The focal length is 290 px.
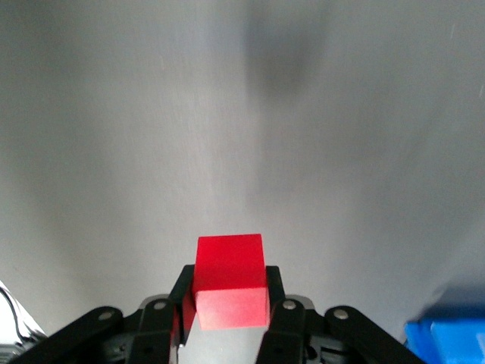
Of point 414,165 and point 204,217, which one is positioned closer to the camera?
point 414,165

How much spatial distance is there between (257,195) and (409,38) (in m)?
0.172

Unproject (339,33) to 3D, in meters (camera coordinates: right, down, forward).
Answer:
(0.064, -0.101, 0.197)

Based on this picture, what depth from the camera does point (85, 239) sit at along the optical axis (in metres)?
0.323

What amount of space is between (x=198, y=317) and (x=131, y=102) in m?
0.168

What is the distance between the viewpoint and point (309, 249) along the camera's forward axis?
32.9 cm

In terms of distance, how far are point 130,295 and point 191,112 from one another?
283 mm

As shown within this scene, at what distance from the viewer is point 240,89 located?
0.724 ft

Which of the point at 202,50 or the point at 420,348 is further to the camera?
the point at 420,348

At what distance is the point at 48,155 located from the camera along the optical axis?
257 mm

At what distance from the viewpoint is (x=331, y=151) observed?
254mm

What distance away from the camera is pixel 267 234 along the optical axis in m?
0.315

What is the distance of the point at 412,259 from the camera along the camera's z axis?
1.115ft

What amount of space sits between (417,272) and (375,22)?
295 mm

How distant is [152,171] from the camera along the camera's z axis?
0.266 m

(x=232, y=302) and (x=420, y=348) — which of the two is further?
(x=420, y=348)

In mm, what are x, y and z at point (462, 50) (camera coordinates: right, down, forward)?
(153, -92, 204)

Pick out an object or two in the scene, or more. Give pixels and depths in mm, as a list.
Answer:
- red cube [230, 280]: 131 mm
- blue bin [448, 343]: 365 mm
